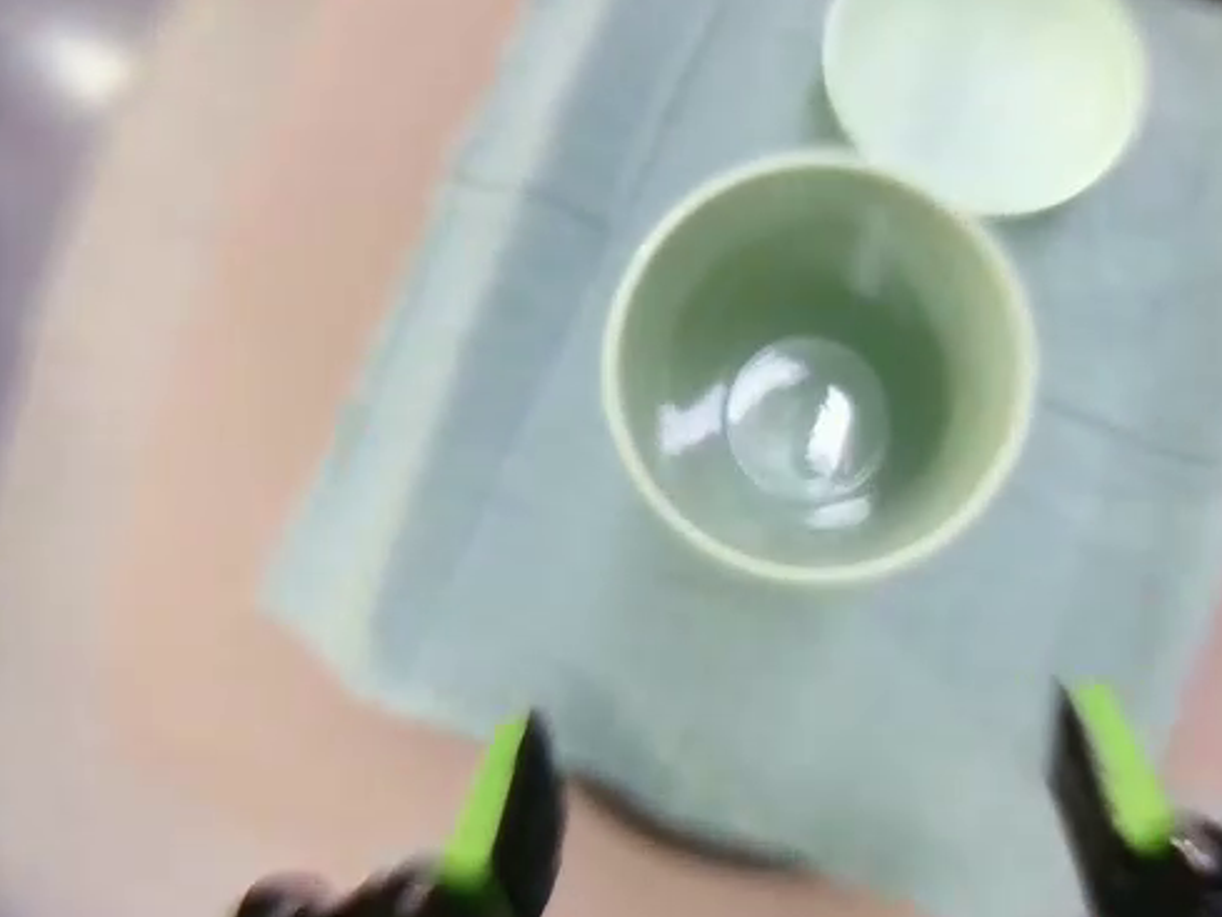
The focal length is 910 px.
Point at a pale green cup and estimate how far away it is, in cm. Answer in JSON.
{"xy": [820, 361], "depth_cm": 33.9}
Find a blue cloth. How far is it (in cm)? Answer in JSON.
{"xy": [476, 565], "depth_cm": 33.0}
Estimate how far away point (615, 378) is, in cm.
17.9
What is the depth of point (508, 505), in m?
0.333
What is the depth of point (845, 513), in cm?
33.2
